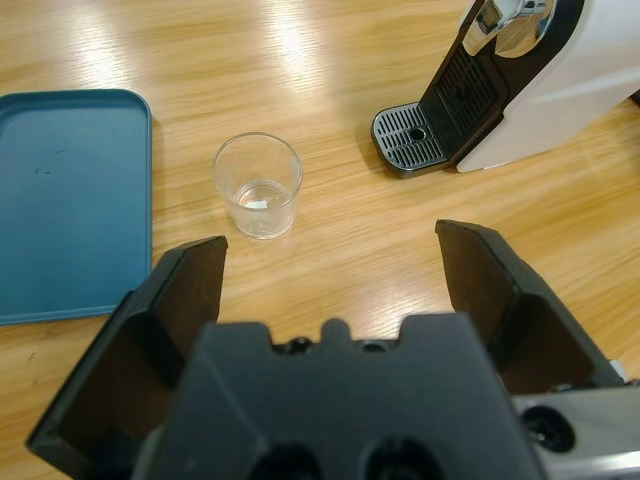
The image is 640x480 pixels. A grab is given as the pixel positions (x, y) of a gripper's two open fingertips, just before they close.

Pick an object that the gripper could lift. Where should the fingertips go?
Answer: [[206, 185], [308, 181]]

